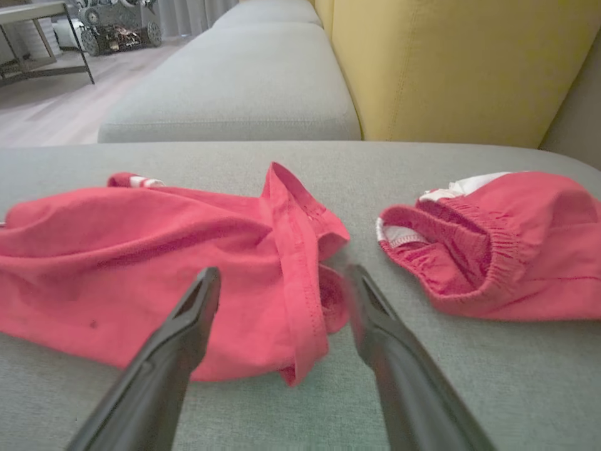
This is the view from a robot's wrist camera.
3D distance between the point at (556, 227) and the point at (97, 21) = 363.5 centimetres.
the point at (298, 271) distance to camera = 16.8 centimetres.
more distant of the point at (539, 98) / the point at (262, 90) = The point at (262, 90).
